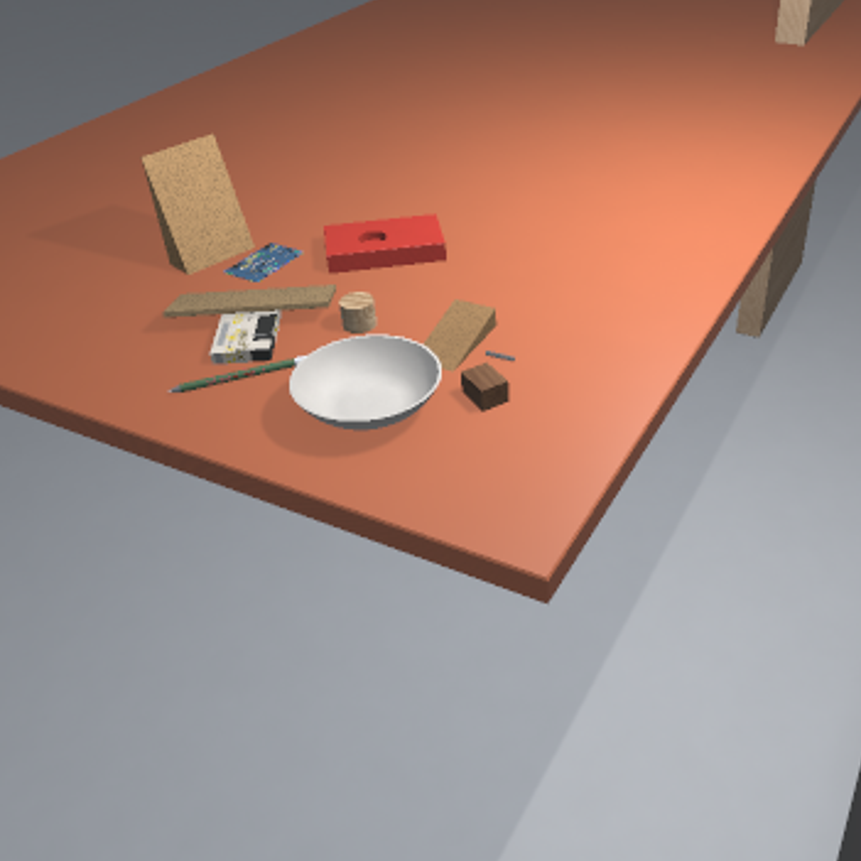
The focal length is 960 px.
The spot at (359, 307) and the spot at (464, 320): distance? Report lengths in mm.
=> about 112 millimeters
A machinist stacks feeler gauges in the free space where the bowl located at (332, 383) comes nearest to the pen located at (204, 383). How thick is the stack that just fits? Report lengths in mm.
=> about 42 millimeters
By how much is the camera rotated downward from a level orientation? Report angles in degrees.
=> about 37°
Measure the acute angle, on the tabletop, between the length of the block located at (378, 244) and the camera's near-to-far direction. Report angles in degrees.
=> about 86°
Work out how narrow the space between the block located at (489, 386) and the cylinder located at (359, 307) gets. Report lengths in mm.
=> about 157 millimeters
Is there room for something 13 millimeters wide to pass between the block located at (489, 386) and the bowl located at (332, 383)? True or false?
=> true
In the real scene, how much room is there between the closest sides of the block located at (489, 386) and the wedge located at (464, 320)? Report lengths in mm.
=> about 36 millimeters
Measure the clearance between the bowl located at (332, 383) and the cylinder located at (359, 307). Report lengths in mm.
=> about 64 millimeters
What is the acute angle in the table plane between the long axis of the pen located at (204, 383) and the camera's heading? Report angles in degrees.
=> about 75°
